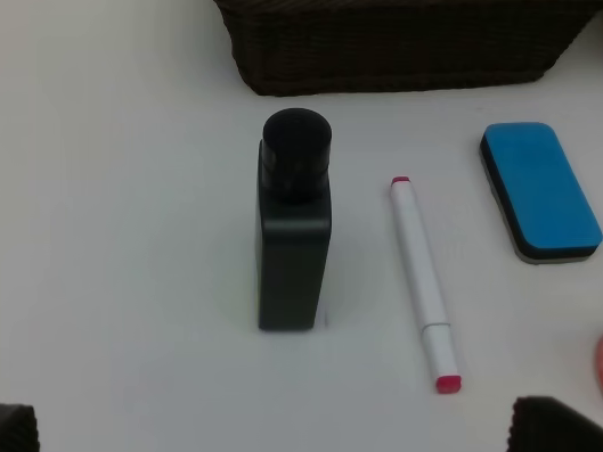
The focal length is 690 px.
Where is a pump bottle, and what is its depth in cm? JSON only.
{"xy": [293, 233], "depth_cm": 33.2}
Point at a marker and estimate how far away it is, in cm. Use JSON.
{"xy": [423, 280], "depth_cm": 42.2}
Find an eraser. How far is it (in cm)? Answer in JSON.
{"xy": [539, 188], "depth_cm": 46.2}
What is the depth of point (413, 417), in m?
0.385
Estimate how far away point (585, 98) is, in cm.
53.8
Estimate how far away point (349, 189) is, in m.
0.480
